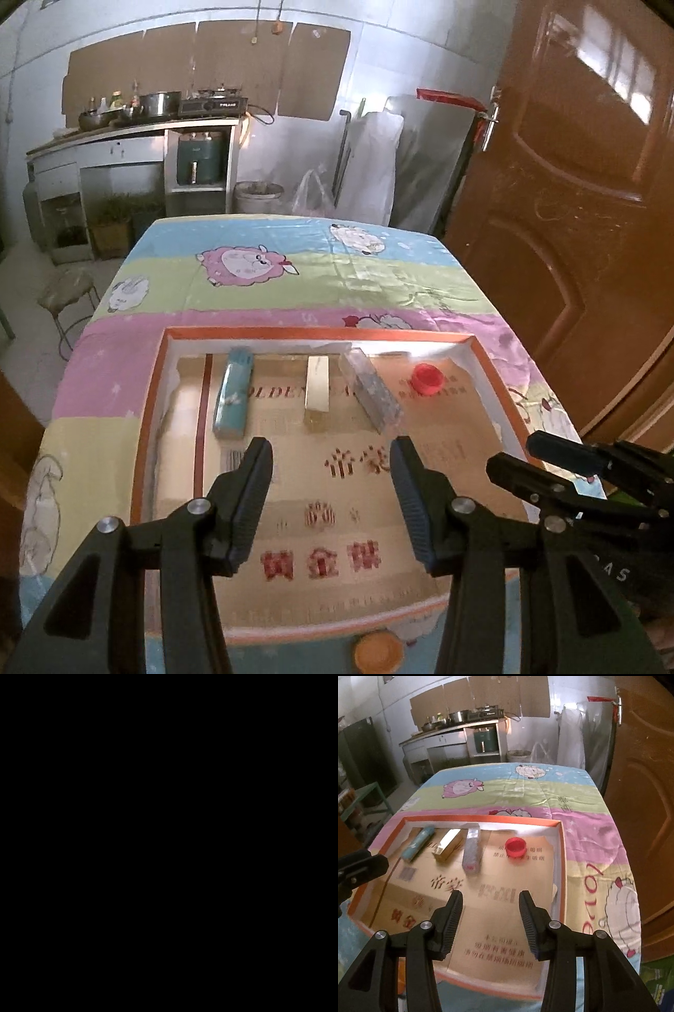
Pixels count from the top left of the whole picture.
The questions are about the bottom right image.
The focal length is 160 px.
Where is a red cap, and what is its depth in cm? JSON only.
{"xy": [516, 849], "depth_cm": 22.2}
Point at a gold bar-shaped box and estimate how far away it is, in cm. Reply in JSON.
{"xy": [448, 845], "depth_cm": 23.5}
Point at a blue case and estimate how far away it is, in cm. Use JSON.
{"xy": [418, 844], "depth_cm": 25.6}
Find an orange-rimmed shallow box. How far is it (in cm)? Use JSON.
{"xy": [560, 857], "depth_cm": 19.5}
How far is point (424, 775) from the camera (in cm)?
178.3
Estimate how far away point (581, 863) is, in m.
0.205
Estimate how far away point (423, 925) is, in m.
0.074
